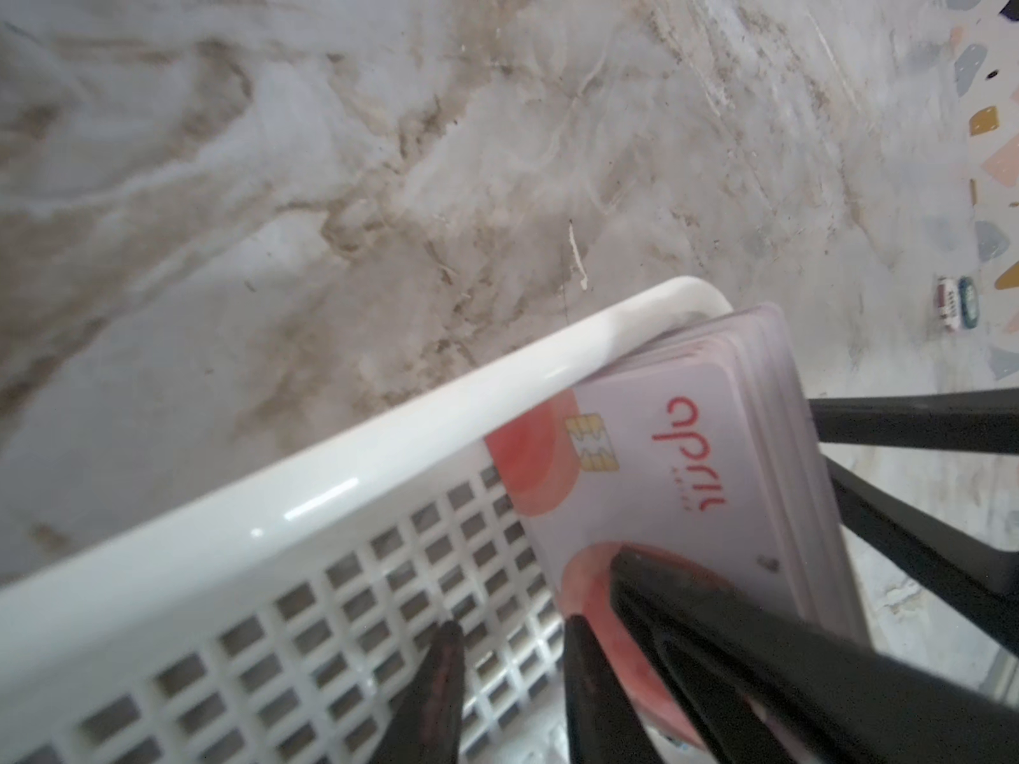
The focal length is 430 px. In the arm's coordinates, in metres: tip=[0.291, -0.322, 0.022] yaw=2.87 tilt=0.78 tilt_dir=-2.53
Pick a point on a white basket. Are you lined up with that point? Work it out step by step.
White basket: at (224, 638)
Spot straight below the gripper: (482, 631)
Error right in the picture ≈ -0.052 m
Error up in the picture ≈ 0.009 m
Picture right, in the arm's axes = (cos(yaw), sin(yaw)) = (cos(2.87), sin(2.87)) = (-0.963, 0.268)
Picture up, in the arm's axes = (-sin(yaw), cos(yaw)) = (-0.268, -0.963)
Move = error right × picture right + error up × picture up = -0.052 × (-0.963, 0.268) + 0.009 × (-0.268, -0.963) = (0.048, -0.023) m
New position = tip + move = (0.291, -0.322) + (0.048, -0.023) = (0.339, -0.345) m
Distance to move = √(0.048² + (-0.023)²) = 0.053 m
Lined up (within 0.02 m)? 0.053 ≥ 0.02, so no
